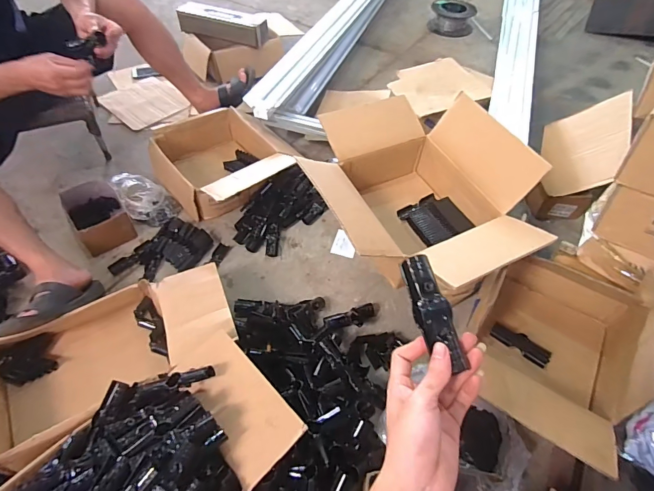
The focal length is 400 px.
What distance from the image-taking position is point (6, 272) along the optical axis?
103.1 cm

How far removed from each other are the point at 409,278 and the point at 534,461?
0.63 m

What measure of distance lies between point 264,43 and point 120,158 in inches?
30.37

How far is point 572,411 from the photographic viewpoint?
2.405 ft

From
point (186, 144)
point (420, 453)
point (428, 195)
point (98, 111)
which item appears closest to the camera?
point (420, 453)

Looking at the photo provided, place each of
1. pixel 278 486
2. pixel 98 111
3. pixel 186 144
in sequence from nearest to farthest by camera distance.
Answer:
pixel 278 486 → pixel 186 144 → pixel 98 111

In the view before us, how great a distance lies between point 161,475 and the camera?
58.2 centimetres

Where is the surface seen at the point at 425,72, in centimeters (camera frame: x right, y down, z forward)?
(37.8, -66.4, 153.4)

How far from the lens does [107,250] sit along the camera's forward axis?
3.649 ft

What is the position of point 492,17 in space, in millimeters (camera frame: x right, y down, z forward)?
(882, -1217, 2124)

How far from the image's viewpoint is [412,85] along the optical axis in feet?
4.96

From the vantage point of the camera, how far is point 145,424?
0.66m

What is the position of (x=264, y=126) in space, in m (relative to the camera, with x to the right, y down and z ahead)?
(-0.217, -0.409, 1.371)

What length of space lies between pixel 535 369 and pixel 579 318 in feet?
0.69

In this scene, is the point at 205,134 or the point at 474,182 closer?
the point at 474,182

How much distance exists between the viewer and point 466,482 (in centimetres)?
77.0

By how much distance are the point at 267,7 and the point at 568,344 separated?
2261mm

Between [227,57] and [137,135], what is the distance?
1.695 feet

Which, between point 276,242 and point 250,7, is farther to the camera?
point 250,7

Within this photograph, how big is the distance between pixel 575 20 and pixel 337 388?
7.754ft

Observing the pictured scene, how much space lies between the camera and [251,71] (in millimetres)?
1392

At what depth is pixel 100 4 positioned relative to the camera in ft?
3.70

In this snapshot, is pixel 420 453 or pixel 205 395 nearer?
pixel 420 453
